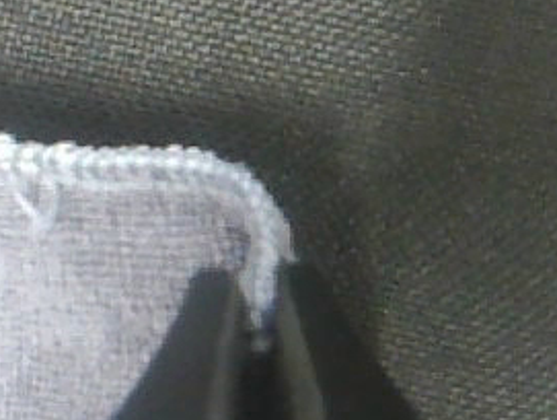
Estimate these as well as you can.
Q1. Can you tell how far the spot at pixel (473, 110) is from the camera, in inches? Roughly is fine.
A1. The camera is 5 inches from the spot at pixel (473, 110).

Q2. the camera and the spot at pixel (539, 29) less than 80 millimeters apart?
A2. No

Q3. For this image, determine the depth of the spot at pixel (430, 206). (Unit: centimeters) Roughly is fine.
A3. Close to 14 centimeters.

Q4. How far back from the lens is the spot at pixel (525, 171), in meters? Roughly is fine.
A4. Somewhere near 0.14 meters.

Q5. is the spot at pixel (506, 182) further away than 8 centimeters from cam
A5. Yes

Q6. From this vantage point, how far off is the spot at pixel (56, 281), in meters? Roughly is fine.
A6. Roughly 0.13 meters from the viewpoint.

